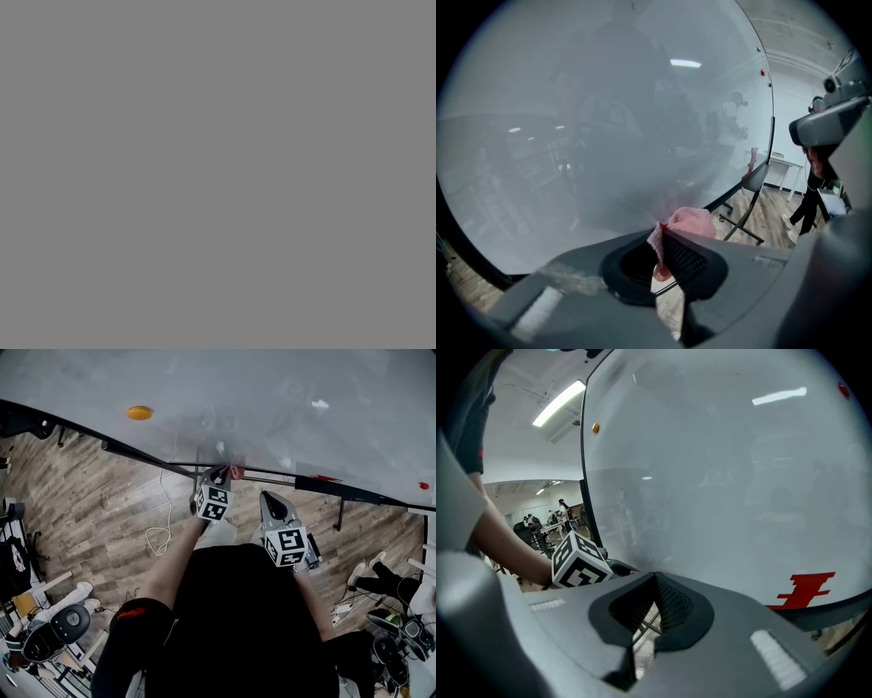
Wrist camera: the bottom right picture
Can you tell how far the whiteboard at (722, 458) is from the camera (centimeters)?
10.2 cm.
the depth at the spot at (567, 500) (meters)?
3.369 m.
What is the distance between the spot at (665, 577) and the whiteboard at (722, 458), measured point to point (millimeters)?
150 mm.
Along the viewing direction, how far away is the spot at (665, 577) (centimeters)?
8.9 cm.
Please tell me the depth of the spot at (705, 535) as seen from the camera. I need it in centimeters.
14.5 cm.
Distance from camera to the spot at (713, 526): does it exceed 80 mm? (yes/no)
Yes.
